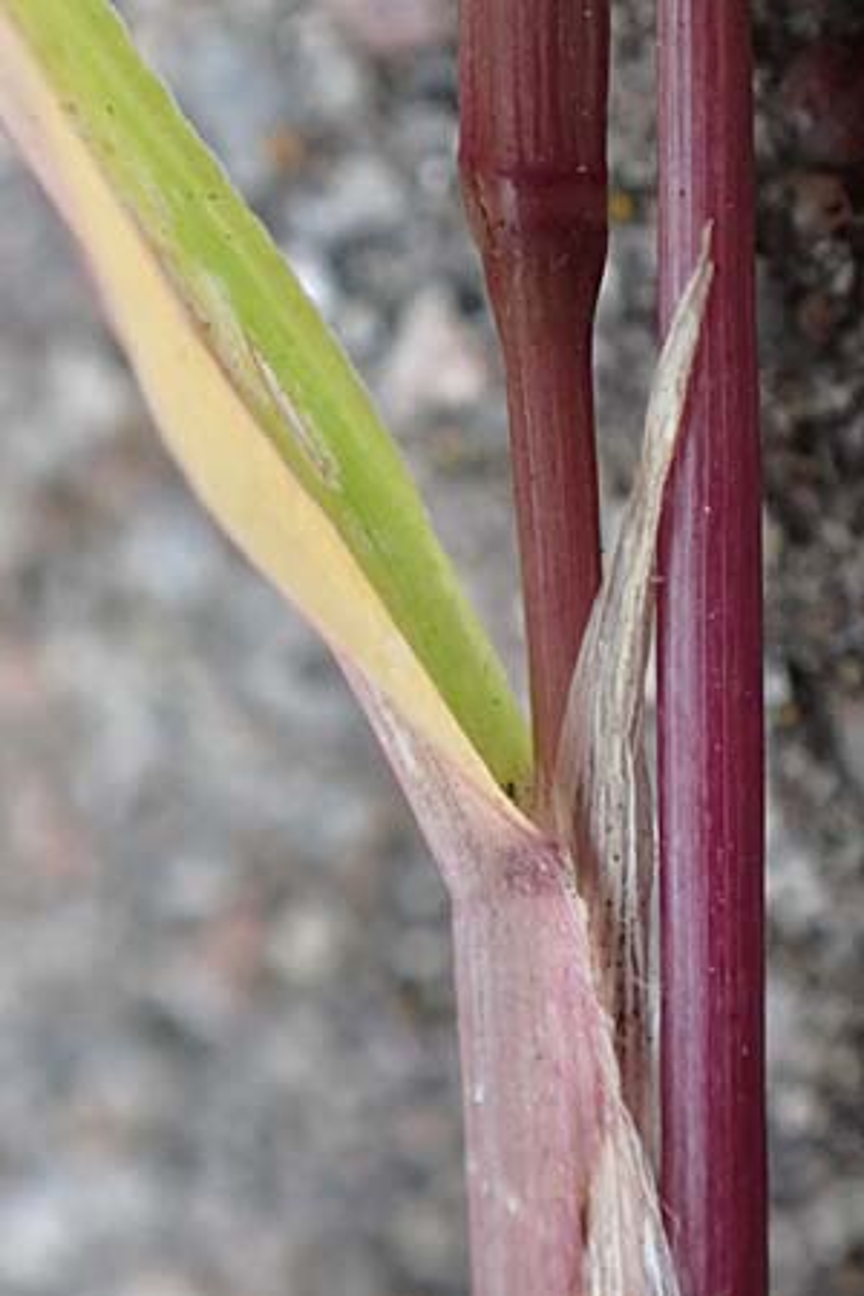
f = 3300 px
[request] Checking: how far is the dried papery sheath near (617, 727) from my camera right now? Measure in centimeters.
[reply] 4.4 cm
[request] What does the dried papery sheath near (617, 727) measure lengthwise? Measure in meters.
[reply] 0.012 m
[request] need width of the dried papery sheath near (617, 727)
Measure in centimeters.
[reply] 0.1 cm
